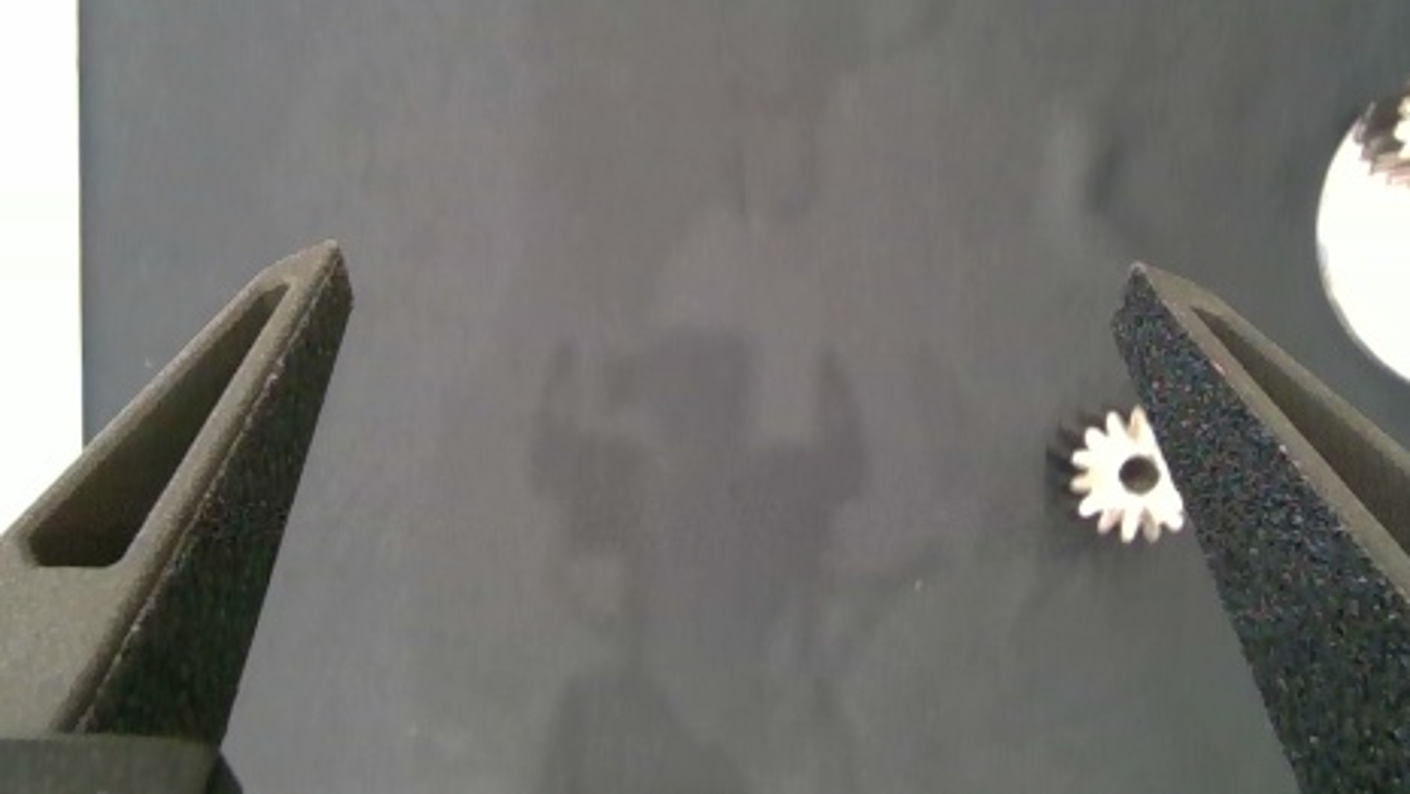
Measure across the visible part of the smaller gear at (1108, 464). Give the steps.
True span: about 4.6 cm
Opposite edges: (1089, 419), (1137, 530)
Apparent span = sqrt((1137 - 1089)^2 + (530 - 419)^2) = 121 px
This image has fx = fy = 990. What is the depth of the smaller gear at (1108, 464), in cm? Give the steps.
Distance = focal length * true span / apparent span = 990 * 4.6 / 121 = 37.6 cm
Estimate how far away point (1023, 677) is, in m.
0.408
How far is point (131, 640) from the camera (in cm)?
7.1
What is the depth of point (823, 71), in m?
0.409
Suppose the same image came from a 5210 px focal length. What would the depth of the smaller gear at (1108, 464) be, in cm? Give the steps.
Distance = focal length * true span / apparent span = 5210 * 4.6 / 121 = 198.1 cm
